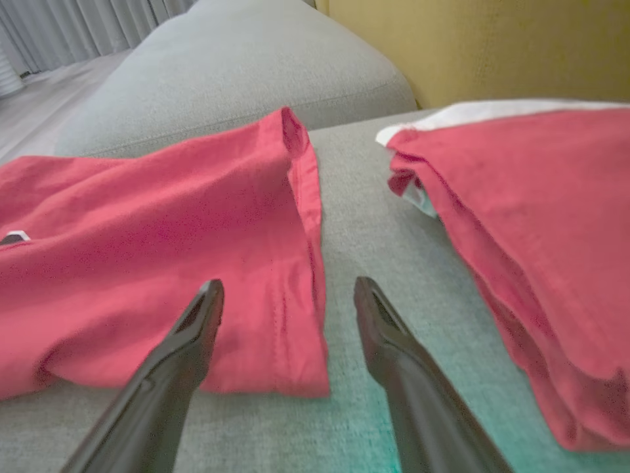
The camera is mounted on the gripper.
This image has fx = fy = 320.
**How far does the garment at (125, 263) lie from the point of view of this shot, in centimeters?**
14.1

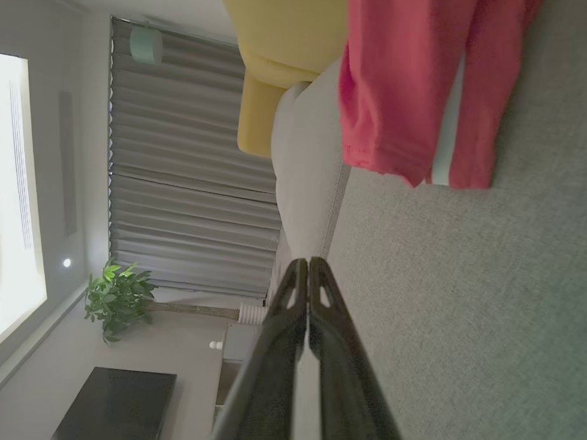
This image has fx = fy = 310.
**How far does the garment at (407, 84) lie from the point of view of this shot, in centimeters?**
15.4

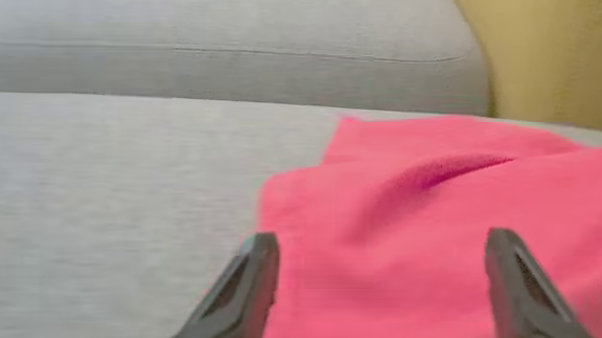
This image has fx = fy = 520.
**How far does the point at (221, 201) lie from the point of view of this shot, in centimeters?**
25.5

